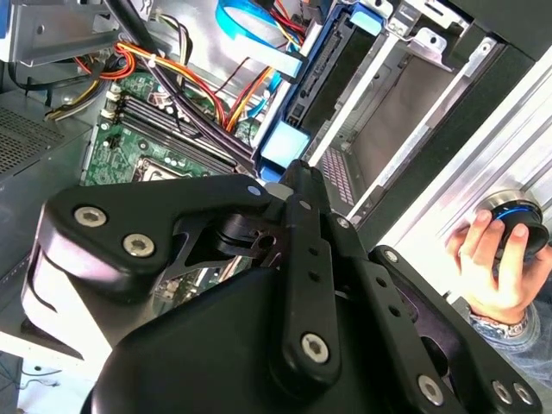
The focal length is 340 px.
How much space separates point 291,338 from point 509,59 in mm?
183

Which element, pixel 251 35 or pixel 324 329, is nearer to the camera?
pixel 324 329

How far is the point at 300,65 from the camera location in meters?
0.153

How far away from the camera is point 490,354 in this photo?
0.294 feet

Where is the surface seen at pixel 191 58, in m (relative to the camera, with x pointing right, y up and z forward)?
(-0.085, 0.147, 0.341)

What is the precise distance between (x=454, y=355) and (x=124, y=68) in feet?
1.091

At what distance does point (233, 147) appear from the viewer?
29.5 cm

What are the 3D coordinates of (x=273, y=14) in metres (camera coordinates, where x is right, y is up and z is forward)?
(-0.001, 0.120, 0.213)

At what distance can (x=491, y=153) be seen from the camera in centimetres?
37.3

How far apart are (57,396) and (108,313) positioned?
255.0 centimetres

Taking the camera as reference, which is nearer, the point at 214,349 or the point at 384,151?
the point at 214,349

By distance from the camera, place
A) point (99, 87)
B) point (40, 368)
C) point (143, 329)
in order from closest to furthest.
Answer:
point (143, 329)
point (99, 87)
point (40, 368)

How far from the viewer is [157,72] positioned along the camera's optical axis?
26.6 cm

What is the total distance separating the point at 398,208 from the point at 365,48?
0.097m

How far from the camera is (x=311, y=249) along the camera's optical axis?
0.095 meters

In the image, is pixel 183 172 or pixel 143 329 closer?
pixel 143 329

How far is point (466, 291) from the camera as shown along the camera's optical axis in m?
0.433

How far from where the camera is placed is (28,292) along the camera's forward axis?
83 mm

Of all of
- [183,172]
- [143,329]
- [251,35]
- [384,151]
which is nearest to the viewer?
[143,329]

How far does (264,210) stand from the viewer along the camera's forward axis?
11.4cm

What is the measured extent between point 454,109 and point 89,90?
32.9 cm

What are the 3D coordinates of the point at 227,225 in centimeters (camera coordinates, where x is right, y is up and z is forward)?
(-1.5, -0.7, 11.0)
